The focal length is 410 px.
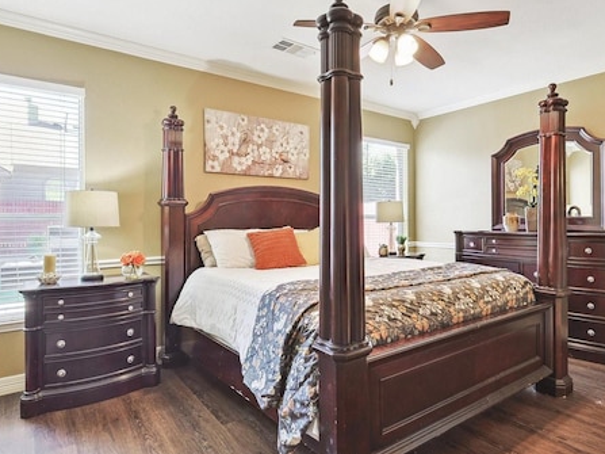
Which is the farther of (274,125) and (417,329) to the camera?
(274,125)

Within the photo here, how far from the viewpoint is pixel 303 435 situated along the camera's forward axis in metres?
1.86

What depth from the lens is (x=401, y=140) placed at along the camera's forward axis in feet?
18.0

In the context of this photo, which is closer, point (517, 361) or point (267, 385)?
point (267, 385)

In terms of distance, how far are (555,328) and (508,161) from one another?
2.33 metres

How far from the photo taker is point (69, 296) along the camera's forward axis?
9.11 ft

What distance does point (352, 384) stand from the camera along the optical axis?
1.63m

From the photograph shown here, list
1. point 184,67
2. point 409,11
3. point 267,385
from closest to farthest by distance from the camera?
1. point 267,385
2. point 409,11
3. point 184,67

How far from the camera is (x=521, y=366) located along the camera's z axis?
2558 millimetres

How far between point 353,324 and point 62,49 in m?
3.16

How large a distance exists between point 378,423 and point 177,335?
7.33 ft

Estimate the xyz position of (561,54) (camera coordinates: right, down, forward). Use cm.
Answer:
(232, -154, 354)

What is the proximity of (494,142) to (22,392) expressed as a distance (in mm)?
5073

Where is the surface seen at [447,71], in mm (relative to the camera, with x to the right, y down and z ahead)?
(1446, -1542, 3980)

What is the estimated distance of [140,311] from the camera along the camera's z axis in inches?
121

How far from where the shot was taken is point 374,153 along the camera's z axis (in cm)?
534

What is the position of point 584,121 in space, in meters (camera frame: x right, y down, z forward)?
(2.77, -1.04, 3.85)

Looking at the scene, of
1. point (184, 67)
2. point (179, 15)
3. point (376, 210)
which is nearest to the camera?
point (179, 15)

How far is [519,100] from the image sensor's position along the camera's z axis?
14.5 ft

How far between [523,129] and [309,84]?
2.42 m

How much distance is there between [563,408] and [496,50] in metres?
2.88

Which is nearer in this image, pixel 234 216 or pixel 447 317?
pixel 447 317

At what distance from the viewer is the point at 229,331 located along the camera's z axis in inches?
102
